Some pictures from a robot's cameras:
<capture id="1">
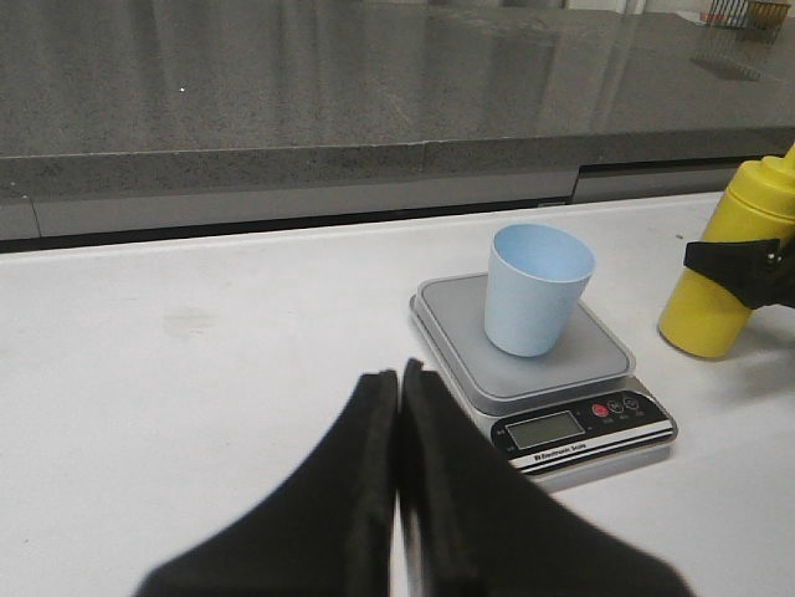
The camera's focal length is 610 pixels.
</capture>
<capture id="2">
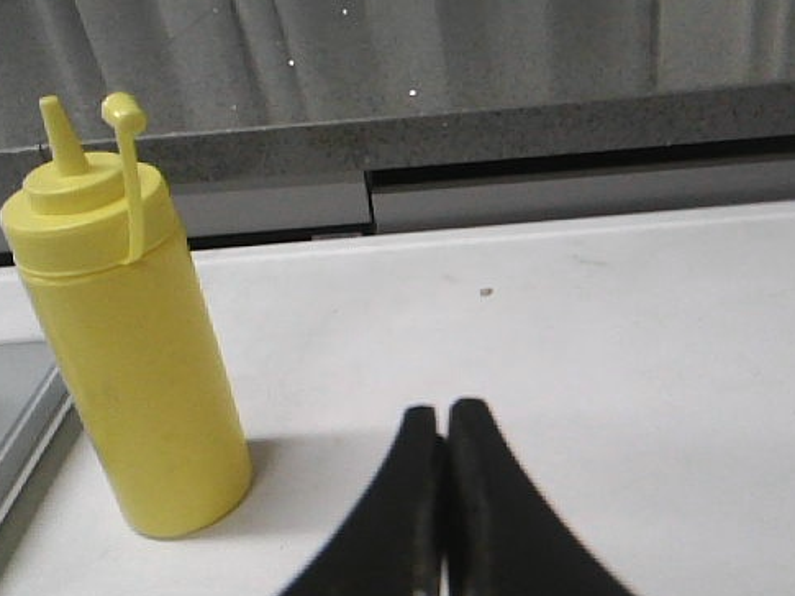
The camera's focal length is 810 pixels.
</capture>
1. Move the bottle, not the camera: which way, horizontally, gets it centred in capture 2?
right
